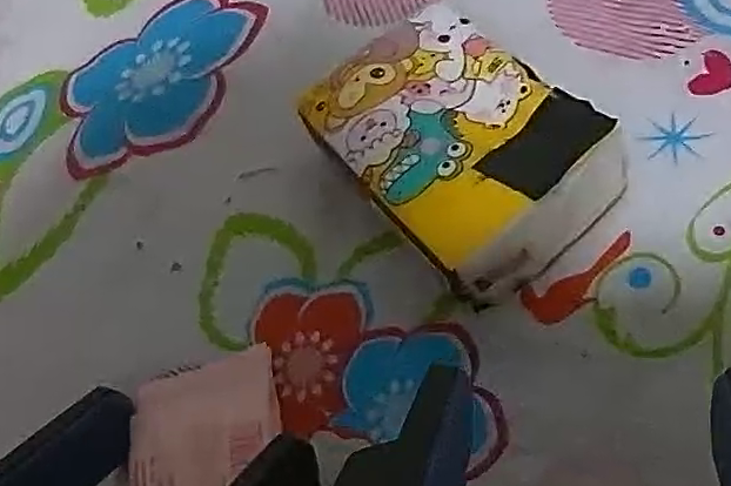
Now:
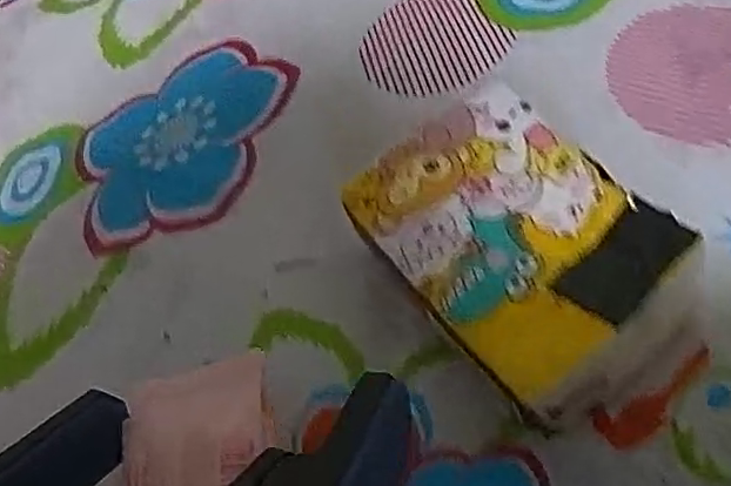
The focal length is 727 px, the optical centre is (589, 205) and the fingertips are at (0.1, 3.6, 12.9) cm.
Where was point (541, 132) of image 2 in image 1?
[477, 41]
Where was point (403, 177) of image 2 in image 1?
[352, 83]
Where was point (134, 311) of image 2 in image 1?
[110, 226]
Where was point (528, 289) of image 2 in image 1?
[456, 170]
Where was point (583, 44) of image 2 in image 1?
out of view
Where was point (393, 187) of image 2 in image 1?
[342, 92]
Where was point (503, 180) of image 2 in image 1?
[441, 83]
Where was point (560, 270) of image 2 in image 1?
[485, 153]
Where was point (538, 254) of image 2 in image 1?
[468, 141]
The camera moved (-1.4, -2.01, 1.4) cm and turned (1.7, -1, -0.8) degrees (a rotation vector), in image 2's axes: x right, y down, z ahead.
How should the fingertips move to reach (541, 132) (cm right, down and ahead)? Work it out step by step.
Same point in image 1: (477, 41)
Lens distortion: small
Without the rotation = (477, 41) rotated by (-1.7, 1, 0.8) degrees = (493, 62)
Shift in y = 62 − 132 = -70 px
Pixels from centre = 62 − 205 = -143 px
Depth = (focal length × move down − pixels from centre × move ahead) / shift = (727 × (-2.01) − (-143) × 1.4) / (-70) = (-1461.27 − (-200.2)) / (-70) = -1261.07 / (-70) = 18.0 cm
Right of the camera = (x − centre x) × depth / focal length = (541 − 589) × 18.0 / 727 = -1.2 cm
Down from the camera = (y − centre y) × depth / focal length = (132 − 205) × 18.0 / 727 = -1.8 cm
From the fingertips = (right, down, depth) − fingertips = (-1.2, -1.8, 18.0) − (0.1, 3.6, 12.9) = (-1.3, -5.4, 5.1) cm
Would closing now pinch that exact spot? no
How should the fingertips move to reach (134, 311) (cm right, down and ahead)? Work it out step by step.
Same point in image 1: (110, 226)
Lens distortion: too large to triangulate
Estimated depth ≈ 17.3 cm
Right of the camera ≈ -12.7 cm
Down from the camera ≈ 3.0 cm
From the fingertips = (right, down, depth) − fingertips = (-12.7, 3.0, 17.3) − (0.1, 3.6, 12.9) = (-12.8, -0.6, 4.4) cm
Would closing now pinch that exact spot? no
